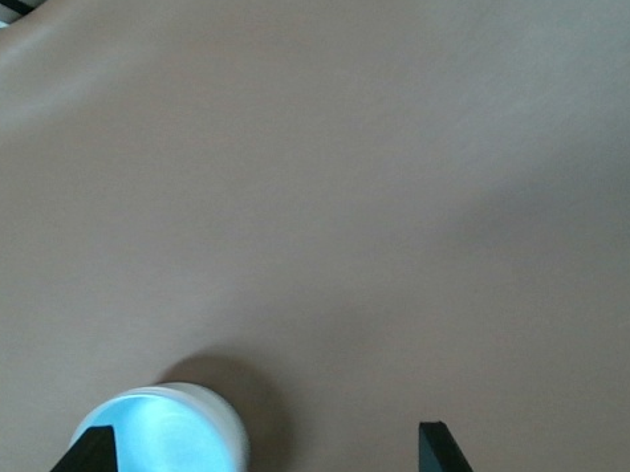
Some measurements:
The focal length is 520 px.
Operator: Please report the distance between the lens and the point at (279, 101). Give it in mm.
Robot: Roughly 358 mm.
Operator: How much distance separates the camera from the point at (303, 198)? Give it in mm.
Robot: 358 mm, roughly.
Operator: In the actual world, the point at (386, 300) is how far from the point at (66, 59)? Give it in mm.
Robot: roughly 299 mm
